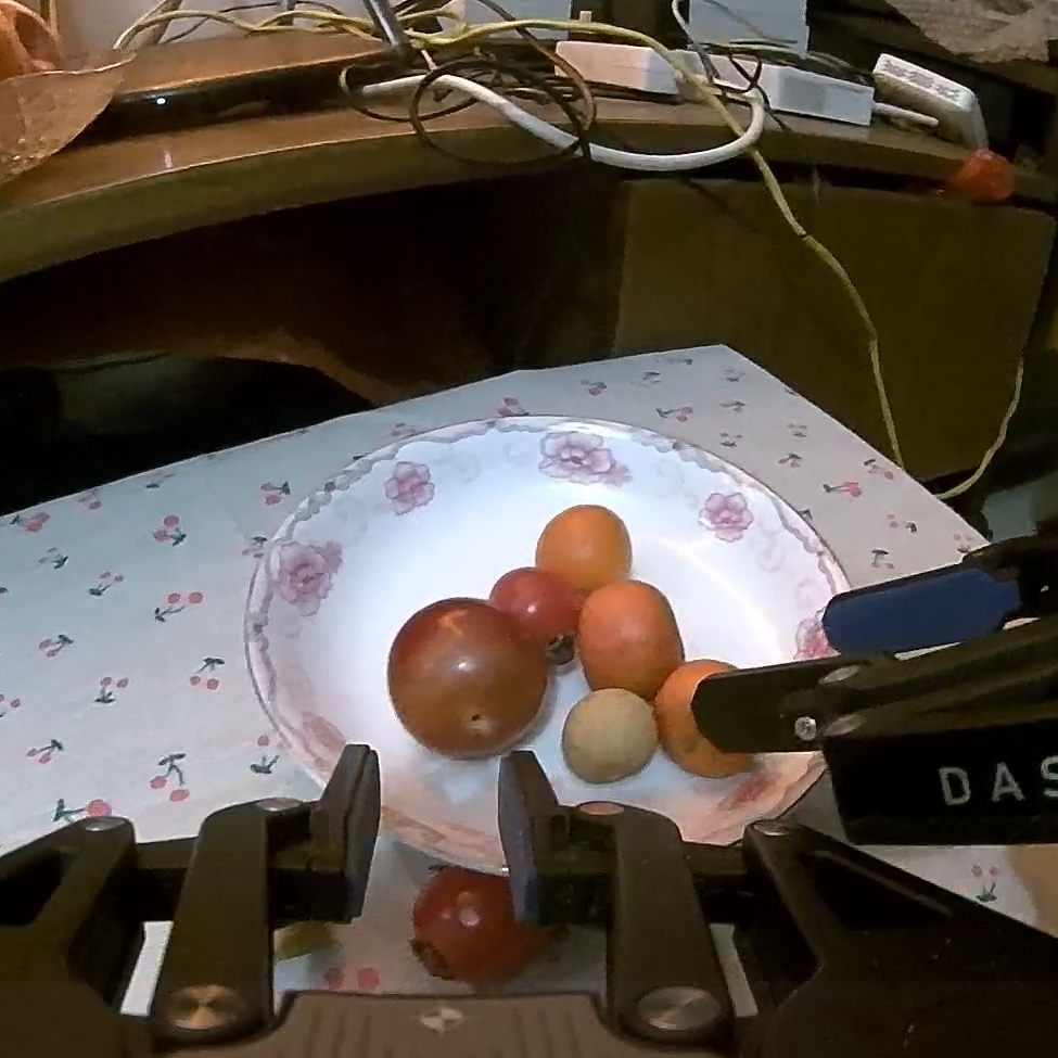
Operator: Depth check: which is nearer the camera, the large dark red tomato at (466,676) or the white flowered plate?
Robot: the large dark red tomato
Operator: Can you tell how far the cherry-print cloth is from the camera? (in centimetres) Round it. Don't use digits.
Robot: twenty-five centimetres
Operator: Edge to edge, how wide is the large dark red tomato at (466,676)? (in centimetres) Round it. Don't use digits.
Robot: four centimetres
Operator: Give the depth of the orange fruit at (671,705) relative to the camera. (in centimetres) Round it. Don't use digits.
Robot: twenty centimetres
